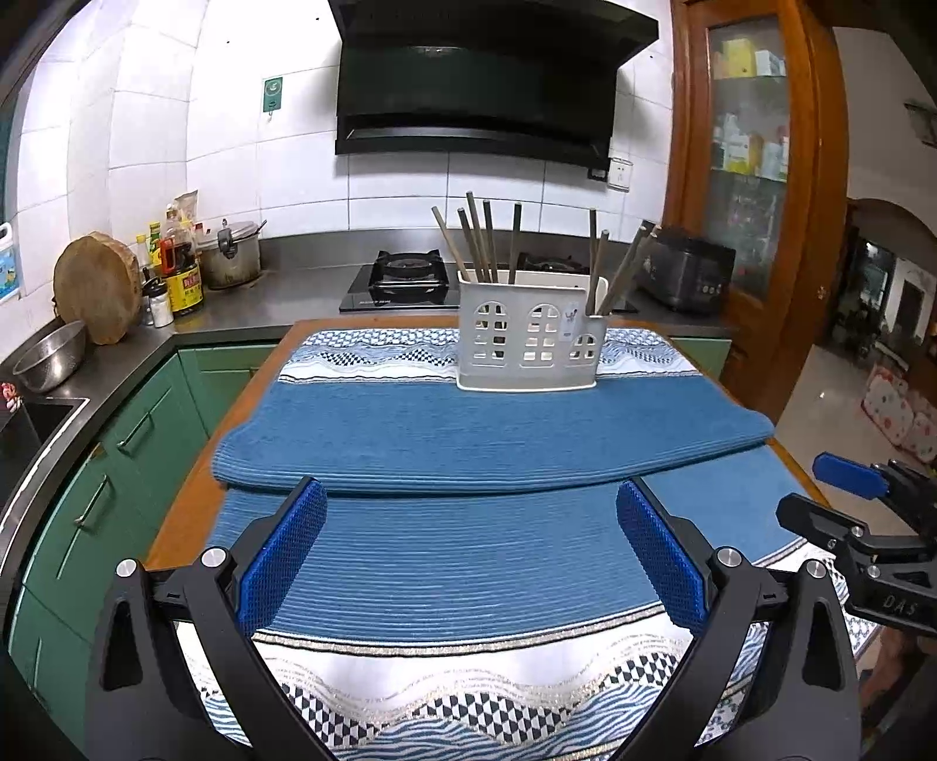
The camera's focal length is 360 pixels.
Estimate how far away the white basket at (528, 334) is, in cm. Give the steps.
Actual size ≈ 15.4 cm
Opposite edges: (531, 391), (533, 272)
Size in pixels = √((533 - 531)² + (391 - 272)²) = 119 px
Depth = focal length · actual size / size in pixels = 360 · 15.4 / 119 = 46.6 cm
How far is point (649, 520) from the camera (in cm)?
8.7
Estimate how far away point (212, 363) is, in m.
0.706
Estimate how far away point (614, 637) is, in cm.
19.9
